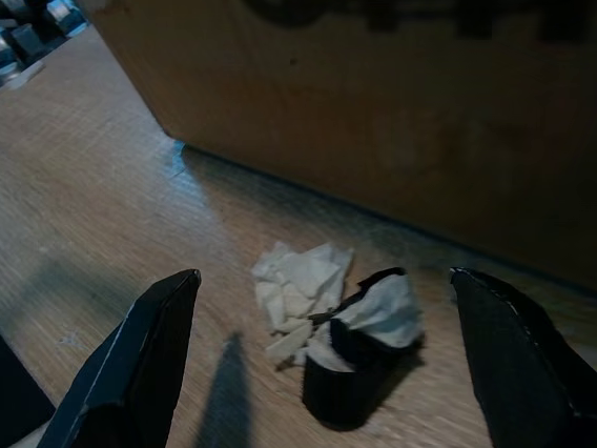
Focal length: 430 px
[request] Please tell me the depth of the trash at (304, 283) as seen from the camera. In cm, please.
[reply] 13.3 centimetres
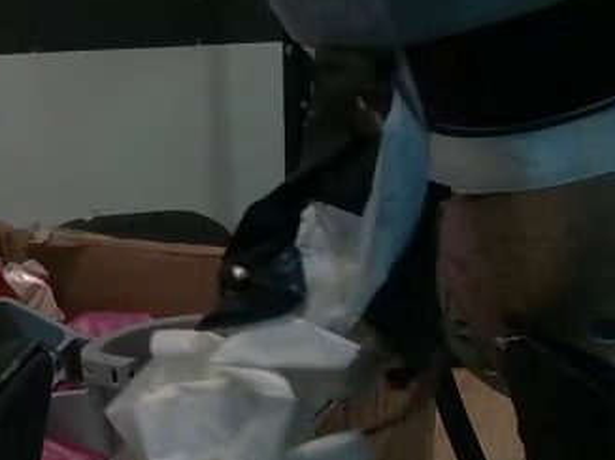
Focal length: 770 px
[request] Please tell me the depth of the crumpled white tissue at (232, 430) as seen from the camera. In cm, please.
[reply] 8.8 centimetres
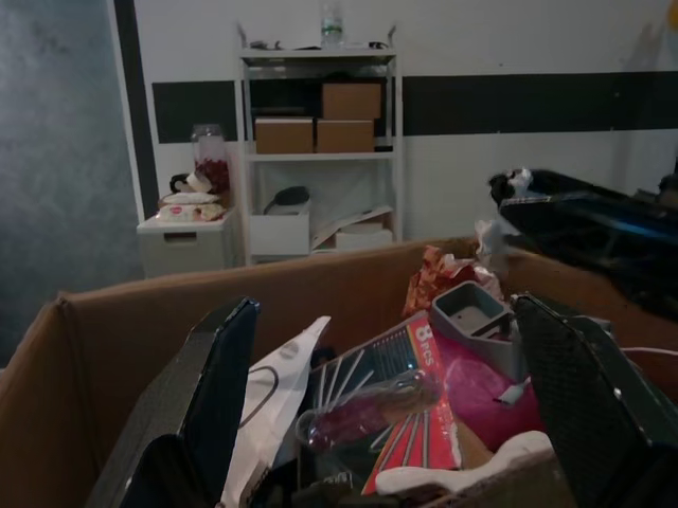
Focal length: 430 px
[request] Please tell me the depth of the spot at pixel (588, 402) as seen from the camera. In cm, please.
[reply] 7.6 centimetres
